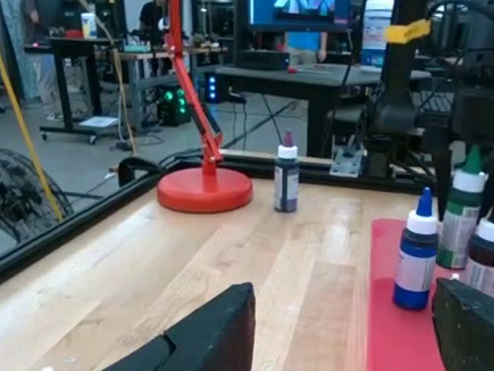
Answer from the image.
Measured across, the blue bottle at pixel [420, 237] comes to 3 cm.
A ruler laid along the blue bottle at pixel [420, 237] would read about 12 cm.
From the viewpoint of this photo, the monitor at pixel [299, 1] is 124 cm away.
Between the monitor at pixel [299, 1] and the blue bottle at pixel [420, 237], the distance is 105 cm.
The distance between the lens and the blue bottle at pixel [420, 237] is 41 cm.
